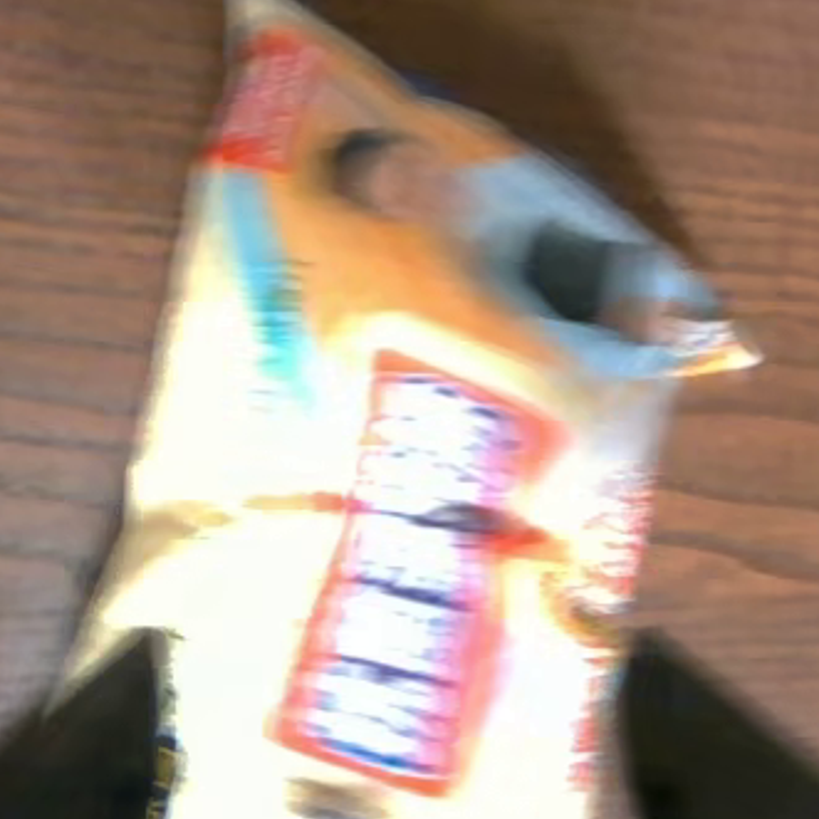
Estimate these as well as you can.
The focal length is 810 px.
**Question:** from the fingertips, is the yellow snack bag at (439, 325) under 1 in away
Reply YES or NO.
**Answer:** NO

